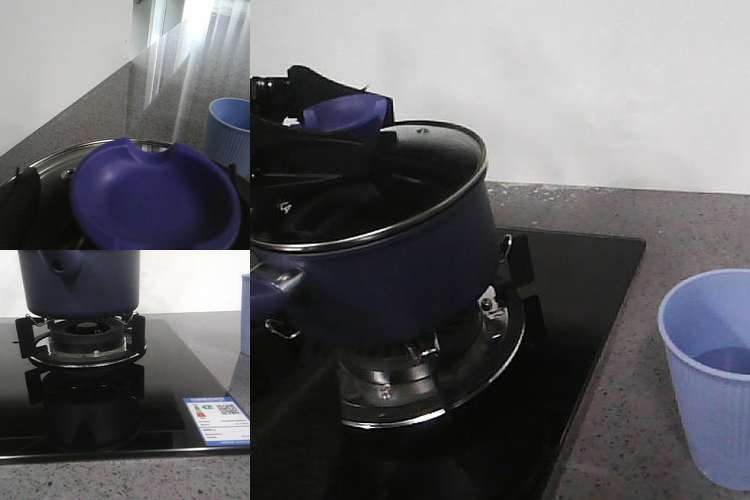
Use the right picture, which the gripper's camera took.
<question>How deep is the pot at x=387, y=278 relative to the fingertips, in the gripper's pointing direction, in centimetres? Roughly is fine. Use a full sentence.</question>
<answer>Projected onto the approach axis, the distance from the fingertips to the pot at x=387, y=278 comes to 19 centimetres.</answer>
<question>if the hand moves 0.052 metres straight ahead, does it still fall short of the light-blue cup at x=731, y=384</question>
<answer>Yep</answer>
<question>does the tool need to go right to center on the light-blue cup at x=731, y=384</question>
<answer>Yep</answer>
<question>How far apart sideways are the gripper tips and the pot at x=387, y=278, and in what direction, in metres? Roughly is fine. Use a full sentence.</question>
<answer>The lateral offset of the pot at x=387, y=278 from the gripper fingertips is 0.09 metres left.</answer>
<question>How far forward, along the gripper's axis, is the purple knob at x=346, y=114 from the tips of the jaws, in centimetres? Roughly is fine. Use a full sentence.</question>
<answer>To be level with the purple knob at x=346, y=114, the gripper must still advance 26 centimetres.</answer>
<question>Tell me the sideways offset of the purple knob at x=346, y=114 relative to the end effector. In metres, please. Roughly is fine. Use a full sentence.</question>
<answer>Centering the tool tip on the purple knob at x=346, y=114 calls for a sideways translation of 0.13 metres left.</answer>
